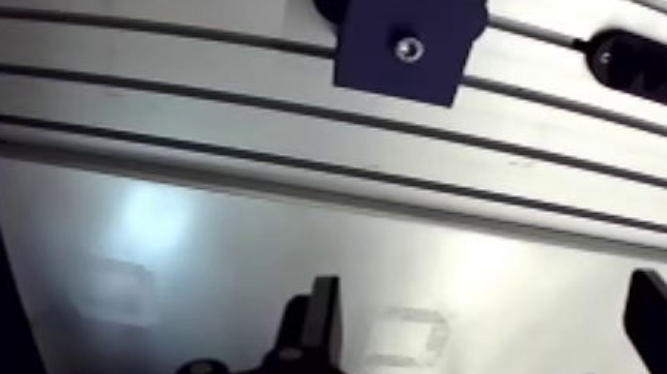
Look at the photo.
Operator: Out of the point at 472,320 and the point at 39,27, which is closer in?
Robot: the point at 39,27
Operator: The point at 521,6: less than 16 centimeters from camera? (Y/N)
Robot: N
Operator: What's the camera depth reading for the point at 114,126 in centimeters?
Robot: 46.1 centimeters
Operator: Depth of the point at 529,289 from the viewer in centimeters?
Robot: 54.3 centimeters
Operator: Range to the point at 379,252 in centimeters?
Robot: 52.1 centimeters
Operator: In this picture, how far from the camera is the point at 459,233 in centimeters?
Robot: 50.2 centimeters
